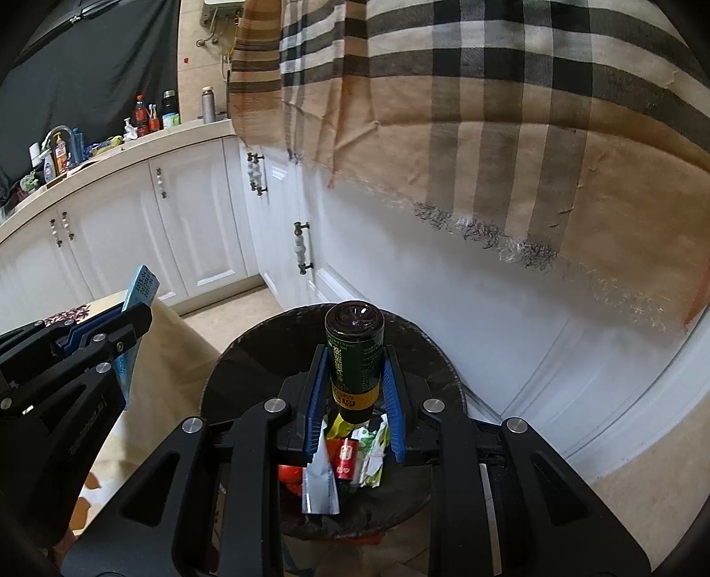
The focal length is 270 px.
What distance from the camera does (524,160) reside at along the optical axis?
0.121 meters

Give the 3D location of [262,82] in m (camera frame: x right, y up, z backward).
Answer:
(-0.153, 0.330, -0.335)

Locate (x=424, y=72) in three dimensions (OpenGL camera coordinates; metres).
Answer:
(0.045, 0.143, -0.138)

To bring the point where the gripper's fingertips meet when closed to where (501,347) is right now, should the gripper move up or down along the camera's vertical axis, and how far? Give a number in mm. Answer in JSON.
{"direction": "down", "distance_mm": 23}

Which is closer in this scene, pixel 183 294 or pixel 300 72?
pixel 300 72

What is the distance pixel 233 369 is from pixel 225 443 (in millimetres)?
252

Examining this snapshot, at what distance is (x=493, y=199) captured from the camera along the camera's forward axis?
0.149 metres

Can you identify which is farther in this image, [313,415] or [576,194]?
[576,194]

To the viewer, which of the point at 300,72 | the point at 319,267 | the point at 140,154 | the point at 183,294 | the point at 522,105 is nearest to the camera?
the point at 522,105

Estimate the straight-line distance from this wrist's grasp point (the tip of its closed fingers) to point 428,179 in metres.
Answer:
0.134

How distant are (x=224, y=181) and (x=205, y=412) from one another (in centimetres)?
93.0

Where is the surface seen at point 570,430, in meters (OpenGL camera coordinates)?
(0.207, -0.140, -0.175)

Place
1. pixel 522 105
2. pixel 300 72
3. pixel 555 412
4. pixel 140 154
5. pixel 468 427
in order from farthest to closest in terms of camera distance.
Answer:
pixel 140 154 → pixel 300 72 → pixel 555 412 → pixel 522 105 → pixel 468 427

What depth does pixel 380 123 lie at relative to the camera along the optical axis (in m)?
0.196

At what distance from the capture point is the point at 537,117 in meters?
0.101

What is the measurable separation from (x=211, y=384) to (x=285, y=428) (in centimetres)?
24.0

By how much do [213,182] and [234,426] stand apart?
1.054 m

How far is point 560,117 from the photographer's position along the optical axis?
91 mm

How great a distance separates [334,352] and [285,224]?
1.924 ft

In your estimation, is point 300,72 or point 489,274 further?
point 300,72

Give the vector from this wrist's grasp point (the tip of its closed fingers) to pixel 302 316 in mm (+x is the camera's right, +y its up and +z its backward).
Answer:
(-71, -3, -216)

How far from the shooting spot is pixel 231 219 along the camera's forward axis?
101.1cm

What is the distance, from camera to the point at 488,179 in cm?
14.5

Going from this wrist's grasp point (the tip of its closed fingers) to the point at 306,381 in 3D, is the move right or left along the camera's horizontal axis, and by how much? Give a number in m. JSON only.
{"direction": "left", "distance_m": 0.019}

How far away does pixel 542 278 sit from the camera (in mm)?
178

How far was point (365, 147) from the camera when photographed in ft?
0.702

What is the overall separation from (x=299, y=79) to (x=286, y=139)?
0.095 m
